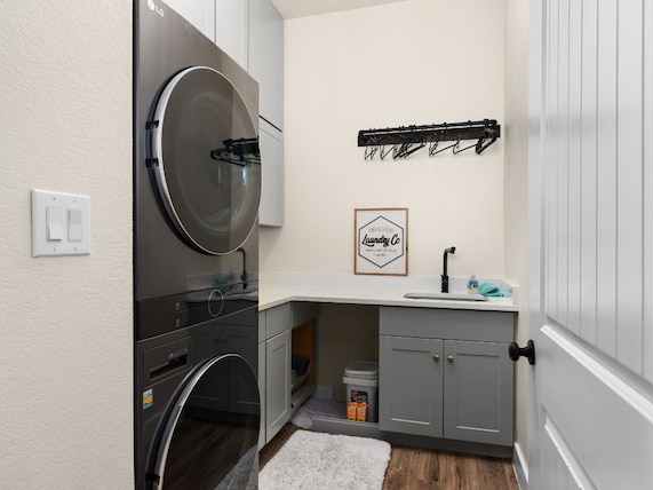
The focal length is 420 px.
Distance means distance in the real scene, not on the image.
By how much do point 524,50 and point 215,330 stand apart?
6.12 ft

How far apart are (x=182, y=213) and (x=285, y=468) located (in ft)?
5.24

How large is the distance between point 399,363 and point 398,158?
143cm

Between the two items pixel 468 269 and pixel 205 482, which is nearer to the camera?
pixel 205 482

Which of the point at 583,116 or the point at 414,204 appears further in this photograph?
the point at 414,204

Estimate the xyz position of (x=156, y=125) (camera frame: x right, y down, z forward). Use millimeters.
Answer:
(-415, -291, 1029)

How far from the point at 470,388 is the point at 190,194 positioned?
1.86 meters

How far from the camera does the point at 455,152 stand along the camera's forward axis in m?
2.88

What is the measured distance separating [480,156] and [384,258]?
3.12 ft

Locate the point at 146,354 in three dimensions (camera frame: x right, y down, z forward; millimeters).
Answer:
(-436, 265, 1027)

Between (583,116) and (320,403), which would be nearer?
(583,116)

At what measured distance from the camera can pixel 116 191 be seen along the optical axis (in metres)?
0.94

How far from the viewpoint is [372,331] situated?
10.2ft

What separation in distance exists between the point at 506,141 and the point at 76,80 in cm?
248

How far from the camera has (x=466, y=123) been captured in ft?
9.12

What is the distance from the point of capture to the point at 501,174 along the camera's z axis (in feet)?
9.19

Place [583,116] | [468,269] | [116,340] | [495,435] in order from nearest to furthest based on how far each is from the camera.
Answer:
[583,116] < [116,340] < [495,435] < [468,269]

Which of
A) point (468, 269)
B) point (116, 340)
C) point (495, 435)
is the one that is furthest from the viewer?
point (468, 269)

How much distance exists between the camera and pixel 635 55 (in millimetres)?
488

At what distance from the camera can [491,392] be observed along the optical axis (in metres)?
2.25

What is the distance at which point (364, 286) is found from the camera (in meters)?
3.07

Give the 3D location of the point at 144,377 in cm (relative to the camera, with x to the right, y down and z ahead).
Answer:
(-44, 32, 102)

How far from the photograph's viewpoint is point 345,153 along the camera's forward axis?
124 inches
